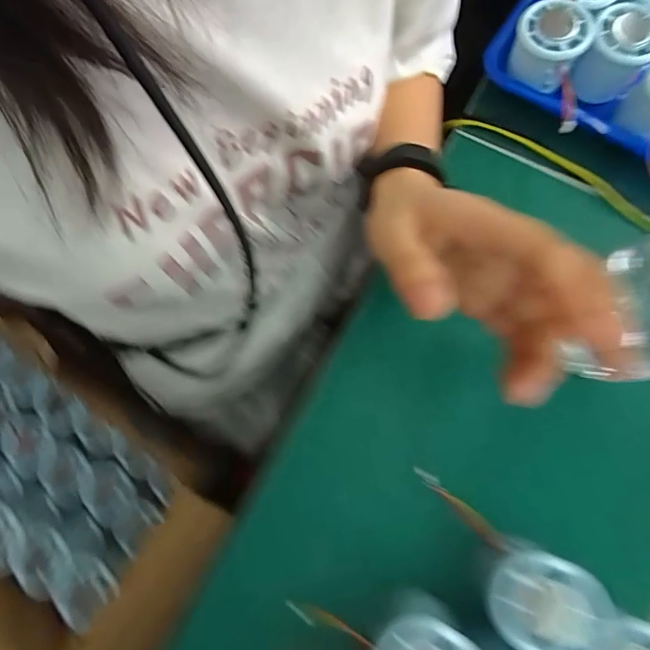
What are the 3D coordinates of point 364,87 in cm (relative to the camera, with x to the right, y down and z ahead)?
(2.5, -14.6, 26.1)

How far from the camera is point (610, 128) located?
0.38 m

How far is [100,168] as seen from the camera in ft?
0.59

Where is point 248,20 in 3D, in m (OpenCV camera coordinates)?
(-0.034, -0.137, 0.190)

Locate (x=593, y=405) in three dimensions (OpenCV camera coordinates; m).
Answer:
(0.277, 0.081, 0.456)

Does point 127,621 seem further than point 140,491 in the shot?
No

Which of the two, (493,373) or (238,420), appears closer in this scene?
(238,420)

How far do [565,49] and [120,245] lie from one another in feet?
1.20

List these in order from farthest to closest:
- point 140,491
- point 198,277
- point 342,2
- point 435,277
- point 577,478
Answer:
point 140,491 > point 577,478 > point 198,277 > point 342,2 > point 435,277

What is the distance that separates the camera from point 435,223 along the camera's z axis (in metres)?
0.21

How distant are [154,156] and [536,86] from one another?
0.34 metres

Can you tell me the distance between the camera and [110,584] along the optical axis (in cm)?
47.2

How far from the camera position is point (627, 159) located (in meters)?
0.36

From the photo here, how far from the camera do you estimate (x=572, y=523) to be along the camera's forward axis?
1.537 ft

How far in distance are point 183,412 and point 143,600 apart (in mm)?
181

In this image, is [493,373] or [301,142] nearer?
[301,142]

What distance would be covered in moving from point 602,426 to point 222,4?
0.48 metres

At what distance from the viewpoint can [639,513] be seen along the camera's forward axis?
1.335 ft

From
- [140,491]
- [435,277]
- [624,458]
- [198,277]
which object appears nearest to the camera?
[435,277]

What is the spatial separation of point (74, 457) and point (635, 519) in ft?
1.99

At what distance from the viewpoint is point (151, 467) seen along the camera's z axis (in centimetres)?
53.8

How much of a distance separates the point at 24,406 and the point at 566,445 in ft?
2.10

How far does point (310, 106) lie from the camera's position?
0.24 meters
